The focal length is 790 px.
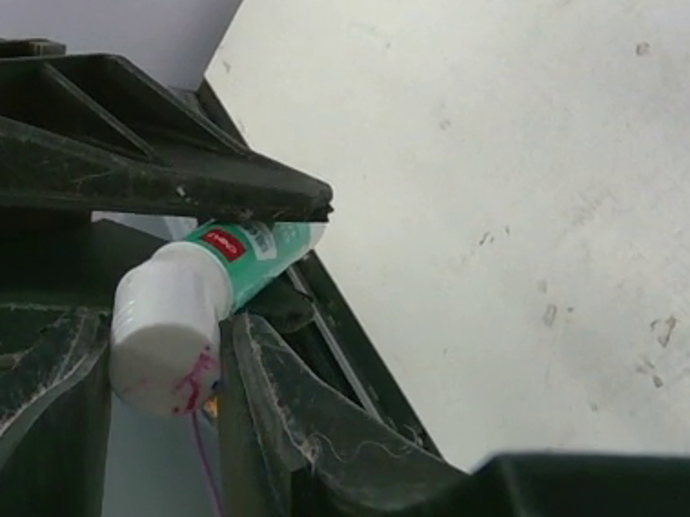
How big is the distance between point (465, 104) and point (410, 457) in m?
0.458

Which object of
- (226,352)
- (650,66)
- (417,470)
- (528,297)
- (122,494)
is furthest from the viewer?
(122,494)

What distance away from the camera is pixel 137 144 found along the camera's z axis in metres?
0.175

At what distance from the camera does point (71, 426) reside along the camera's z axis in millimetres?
91

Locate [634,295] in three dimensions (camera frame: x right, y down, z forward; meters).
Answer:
(0.138, 0.018, 0.426)

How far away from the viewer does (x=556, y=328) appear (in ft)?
1.491

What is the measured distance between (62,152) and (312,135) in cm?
47.7

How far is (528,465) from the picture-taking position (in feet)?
0.118

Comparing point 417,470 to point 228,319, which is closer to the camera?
point 417,470

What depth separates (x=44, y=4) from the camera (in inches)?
26.39

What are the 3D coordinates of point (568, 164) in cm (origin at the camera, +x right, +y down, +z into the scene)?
(11.8, -5.2, 46.0)

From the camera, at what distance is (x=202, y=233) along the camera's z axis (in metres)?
0.166

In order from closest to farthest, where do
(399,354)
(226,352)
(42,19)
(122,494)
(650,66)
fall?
(226,352), (650,66), (399,354), (42,19), (122,494)

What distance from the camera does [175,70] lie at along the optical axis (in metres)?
0.781

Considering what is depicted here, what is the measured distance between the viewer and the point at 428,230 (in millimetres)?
528

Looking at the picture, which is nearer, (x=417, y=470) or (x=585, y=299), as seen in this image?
(x=417, y=470)

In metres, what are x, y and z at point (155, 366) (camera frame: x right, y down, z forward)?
(-0.031, 0.018, 0.128)

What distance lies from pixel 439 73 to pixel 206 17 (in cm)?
31.8

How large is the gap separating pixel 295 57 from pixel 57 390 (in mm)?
588

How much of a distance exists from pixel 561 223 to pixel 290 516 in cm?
41.2

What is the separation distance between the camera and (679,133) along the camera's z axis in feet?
1.374

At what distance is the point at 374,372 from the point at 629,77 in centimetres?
23.7

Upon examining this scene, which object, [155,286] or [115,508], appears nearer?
[155,286]
